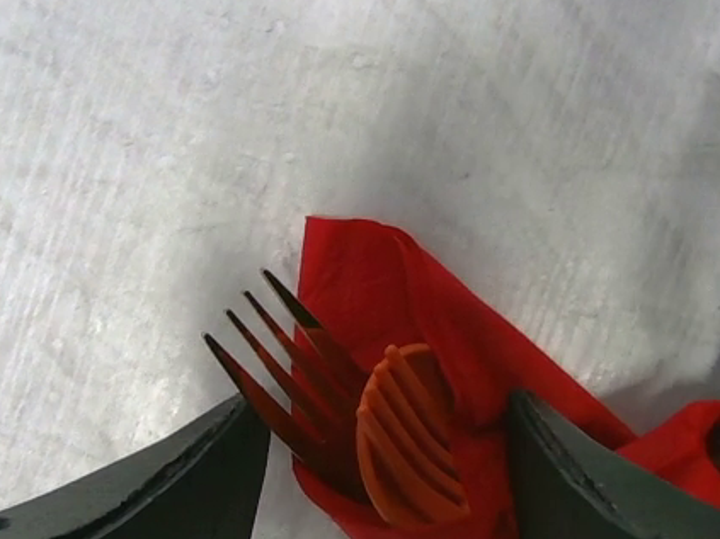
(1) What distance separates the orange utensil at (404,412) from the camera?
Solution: It's about 5.4 inches away.
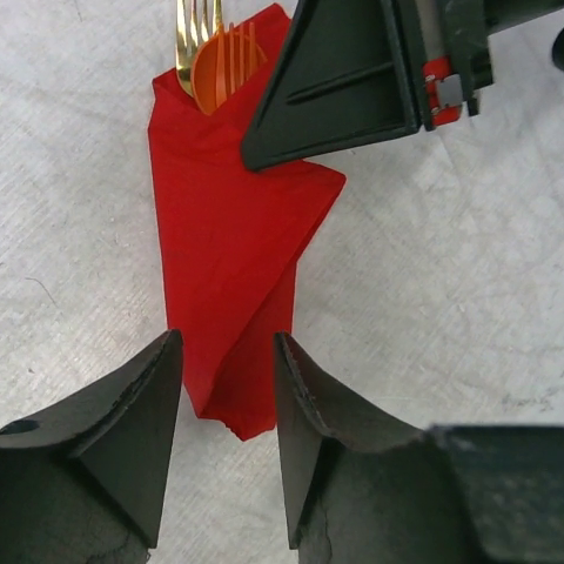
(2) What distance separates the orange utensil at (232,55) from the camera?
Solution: It's about 8.9 inches away.
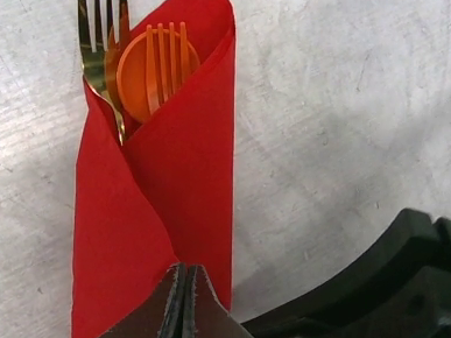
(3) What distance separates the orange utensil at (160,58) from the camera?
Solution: It's about 8.3 inches away.
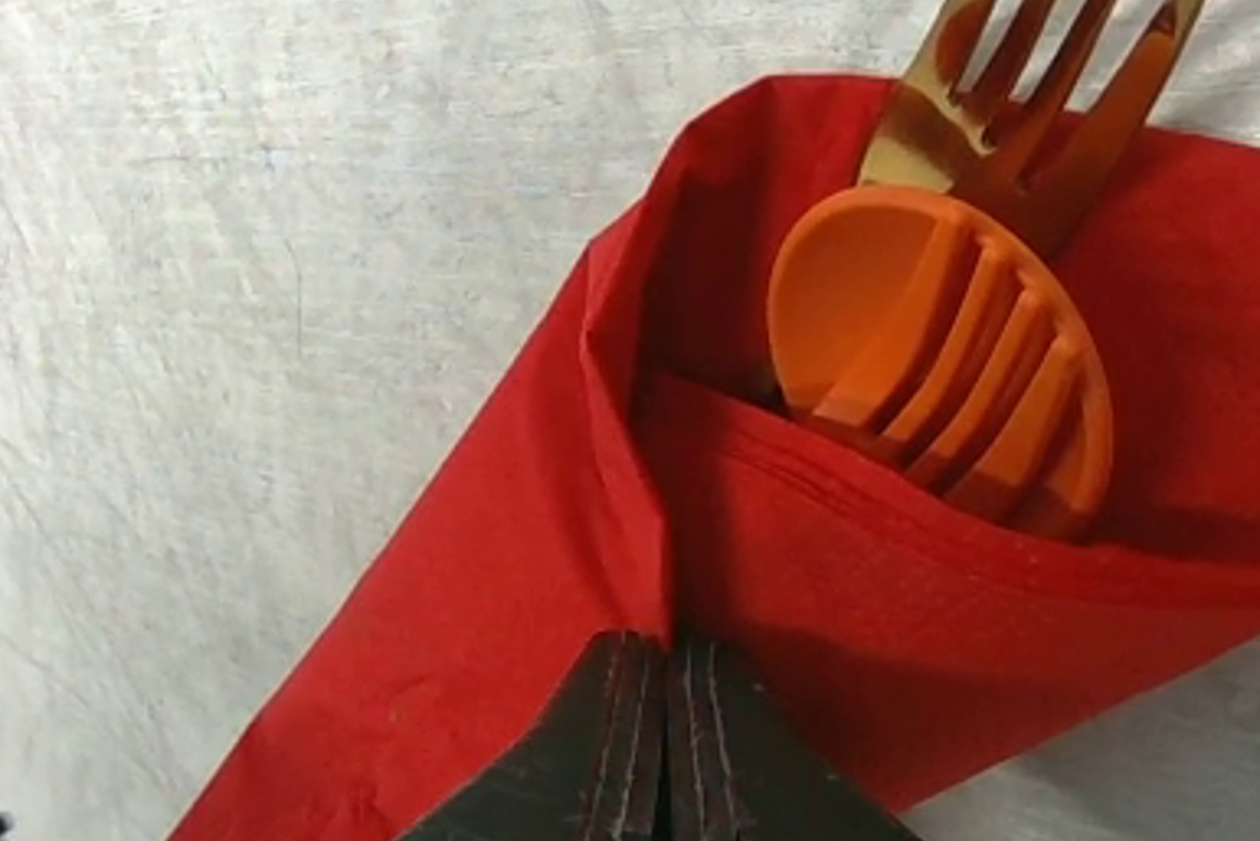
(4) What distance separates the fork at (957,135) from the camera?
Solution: It's about 4.7 inches away.
